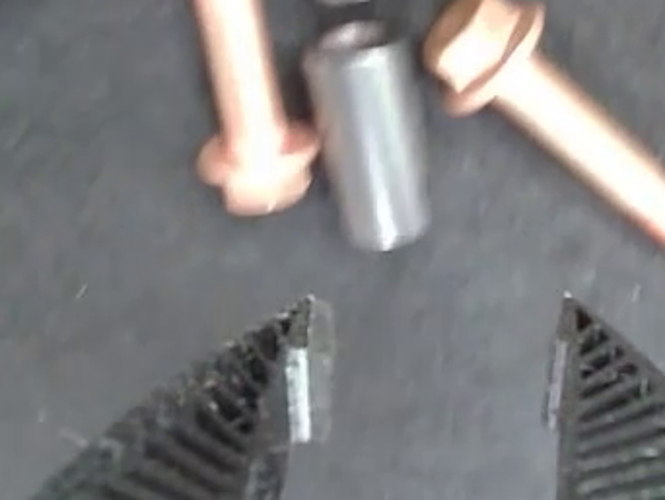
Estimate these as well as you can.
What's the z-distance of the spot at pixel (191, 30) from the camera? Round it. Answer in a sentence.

From the viewpoint of this photo, the spot at pixel (191, 30) is 0.15 meters away.

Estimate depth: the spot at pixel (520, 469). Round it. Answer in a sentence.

The camera is separated from the spot at pixel (520, 469) by 0.20 meters.

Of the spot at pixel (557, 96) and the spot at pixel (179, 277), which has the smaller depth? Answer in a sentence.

Looking at the spot at pixel (557, 96) and the spot at pixel (179, 277), what sits nearer the lens is the spot at pixel (557, 96).

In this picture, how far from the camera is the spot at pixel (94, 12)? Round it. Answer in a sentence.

Seen from the camera, the spot at pixel (94, 12) lies at a depth of 0.15 meters.

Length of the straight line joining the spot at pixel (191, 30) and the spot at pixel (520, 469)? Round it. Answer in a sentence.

The straight-line distance between the spot at pixel (191, 30) and the spot at pixel (520, 469) is 0.12 meters.

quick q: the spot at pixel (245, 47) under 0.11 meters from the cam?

no

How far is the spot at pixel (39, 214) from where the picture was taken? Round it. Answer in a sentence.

The camera is separated from the spot at pixel (39, 214) by 0.17 meters.

